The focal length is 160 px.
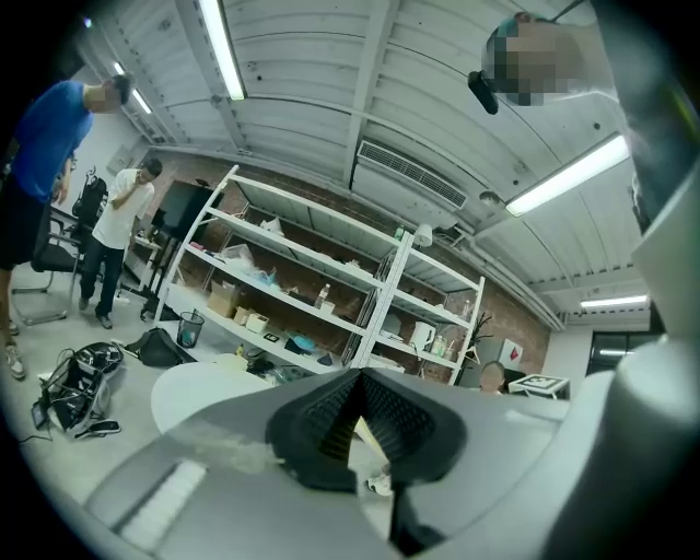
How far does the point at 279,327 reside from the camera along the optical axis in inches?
67.20

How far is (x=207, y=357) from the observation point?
1.061m

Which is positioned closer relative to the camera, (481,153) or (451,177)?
(481,153)

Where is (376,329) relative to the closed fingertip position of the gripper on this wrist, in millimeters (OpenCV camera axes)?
(177, 322, 1171)

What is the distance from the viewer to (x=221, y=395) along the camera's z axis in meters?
0.421

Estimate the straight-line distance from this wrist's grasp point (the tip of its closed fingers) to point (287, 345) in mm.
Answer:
1330

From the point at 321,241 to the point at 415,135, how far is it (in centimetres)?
147.8

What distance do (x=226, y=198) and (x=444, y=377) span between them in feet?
12.889

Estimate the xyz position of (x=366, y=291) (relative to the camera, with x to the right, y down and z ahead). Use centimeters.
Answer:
(15.4, 10.1, 188.5)

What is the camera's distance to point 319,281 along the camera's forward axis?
6.066 feet

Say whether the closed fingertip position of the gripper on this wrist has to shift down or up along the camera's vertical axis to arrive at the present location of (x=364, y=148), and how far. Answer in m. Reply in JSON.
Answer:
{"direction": "up", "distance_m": 1.370}

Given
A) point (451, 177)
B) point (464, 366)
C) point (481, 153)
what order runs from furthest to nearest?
point (464, 366), point (451, 177), point (481, 153)

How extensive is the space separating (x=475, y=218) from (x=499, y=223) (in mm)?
371

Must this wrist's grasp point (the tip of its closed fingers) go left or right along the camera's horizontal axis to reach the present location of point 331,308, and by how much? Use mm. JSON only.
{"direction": "left", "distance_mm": 180}

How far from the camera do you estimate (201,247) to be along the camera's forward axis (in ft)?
3.904

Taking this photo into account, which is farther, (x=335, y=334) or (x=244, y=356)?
(x=335, y=334)

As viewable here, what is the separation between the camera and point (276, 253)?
1.792m

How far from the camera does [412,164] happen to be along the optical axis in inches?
53.51

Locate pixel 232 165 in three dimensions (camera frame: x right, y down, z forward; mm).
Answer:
(-1836, -1780, 1859)

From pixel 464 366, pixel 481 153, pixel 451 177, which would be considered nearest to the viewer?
pixel 481 153

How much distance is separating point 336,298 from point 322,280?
0.257m

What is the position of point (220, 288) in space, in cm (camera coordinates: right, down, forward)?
(-109.2, 4.5, 114.2)

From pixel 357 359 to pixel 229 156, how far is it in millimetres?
3175

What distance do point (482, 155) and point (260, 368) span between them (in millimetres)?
2869

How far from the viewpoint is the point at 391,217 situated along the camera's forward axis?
2016 millimetres

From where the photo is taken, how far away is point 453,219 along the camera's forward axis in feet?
5.457

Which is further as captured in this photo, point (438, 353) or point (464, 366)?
point (464, 366)
